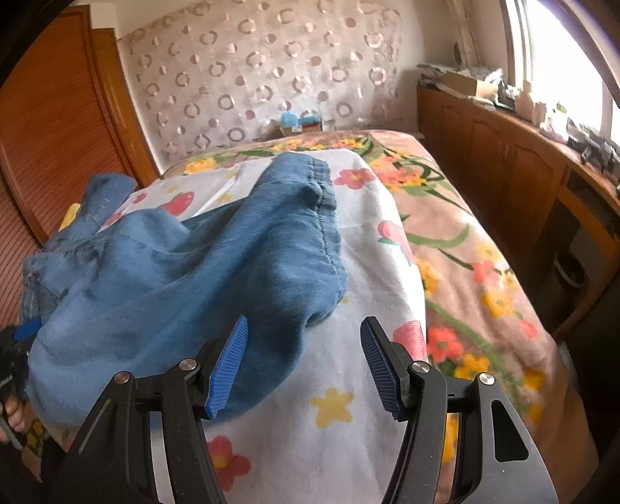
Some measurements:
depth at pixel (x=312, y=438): 10.0 cm
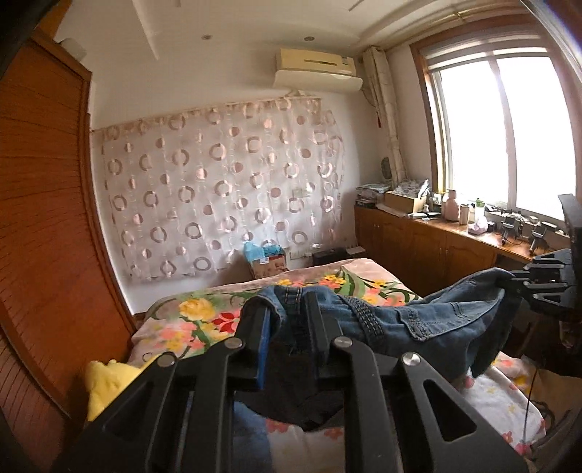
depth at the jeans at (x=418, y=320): 11.7 cm
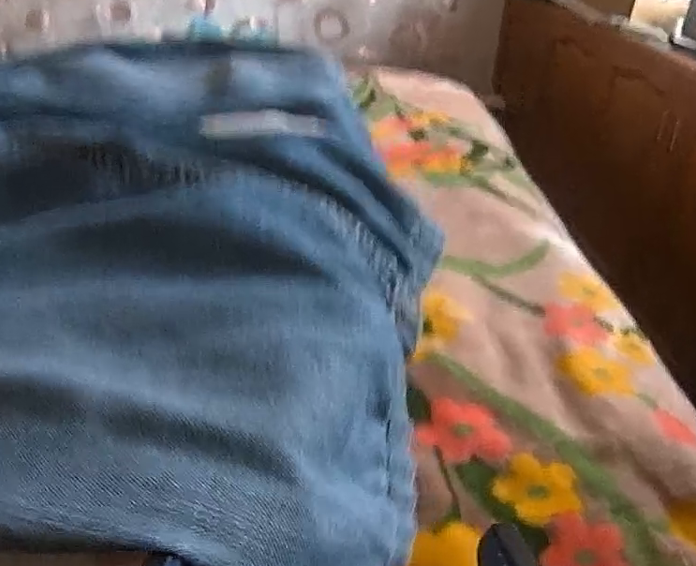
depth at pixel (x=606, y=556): 35.5 cm
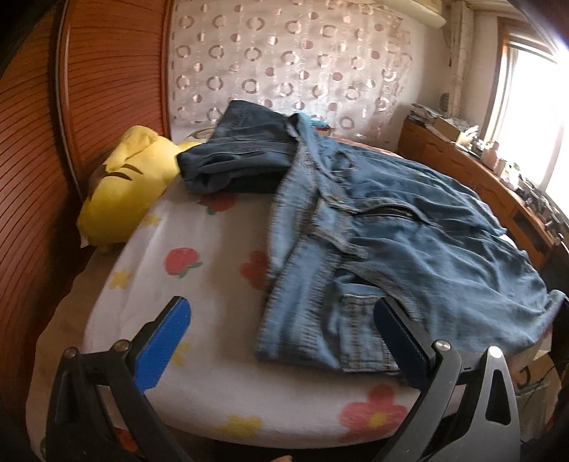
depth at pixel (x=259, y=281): 17.5 cm
